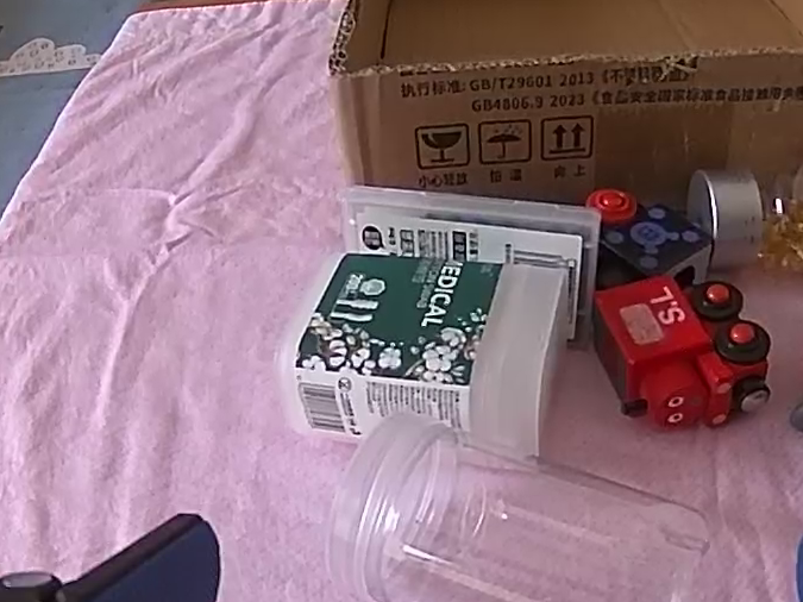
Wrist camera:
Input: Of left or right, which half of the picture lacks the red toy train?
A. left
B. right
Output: A. left
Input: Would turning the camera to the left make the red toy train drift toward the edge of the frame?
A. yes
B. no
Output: A. yes
